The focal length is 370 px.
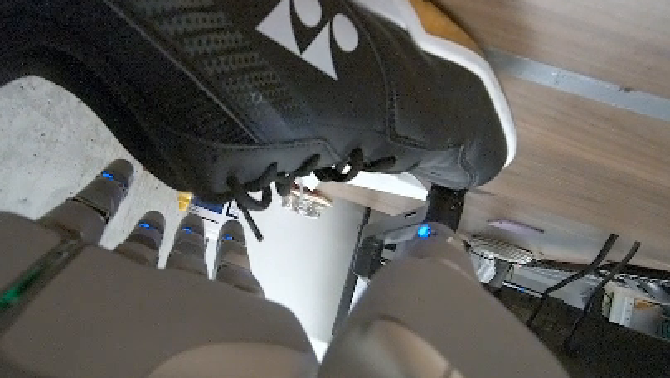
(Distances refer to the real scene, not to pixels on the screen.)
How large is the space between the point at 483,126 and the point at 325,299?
200.7 cm

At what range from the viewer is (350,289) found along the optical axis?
1.920 meters

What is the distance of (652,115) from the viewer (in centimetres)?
25.0

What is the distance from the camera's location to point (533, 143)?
331mm

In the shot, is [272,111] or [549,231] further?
[549,231]

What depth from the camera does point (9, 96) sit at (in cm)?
32.5

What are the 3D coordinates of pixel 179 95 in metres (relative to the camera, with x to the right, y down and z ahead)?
(-0.047, -0.026, 0.103)

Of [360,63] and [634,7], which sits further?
[634,7]

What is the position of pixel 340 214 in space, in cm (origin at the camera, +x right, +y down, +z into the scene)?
(1.2, 13.4, 217.1)

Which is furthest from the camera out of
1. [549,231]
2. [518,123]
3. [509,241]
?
[509,241]

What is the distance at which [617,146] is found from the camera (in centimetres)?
30.1

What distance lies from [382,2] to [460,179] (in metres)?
0.116

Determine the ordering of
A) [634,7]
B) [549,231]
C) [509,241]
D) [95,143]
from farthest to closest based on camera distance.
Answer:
[509,241]
[549,231]
[95,143]
[634,7]

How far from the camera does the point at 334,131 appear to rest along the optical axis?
152 millimetres

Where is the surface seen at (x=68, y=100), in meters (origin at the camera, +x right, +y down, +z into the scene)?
(-0.356, -0.111, 0.428)

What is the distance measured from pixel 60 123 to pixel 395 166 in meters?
0.463

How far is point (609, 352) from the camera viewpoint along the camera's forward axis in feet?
2.412

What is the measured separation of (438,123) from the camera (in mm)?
186

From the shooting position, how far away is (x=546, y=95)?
25.6 cm

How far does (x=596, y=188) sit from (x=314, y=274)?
183.0 cm

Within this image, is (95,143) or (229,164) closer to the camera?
(229,164)

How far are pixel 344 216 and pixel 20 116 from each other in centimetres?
186.8

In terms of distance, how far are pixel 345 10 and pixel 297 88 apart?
41 mm
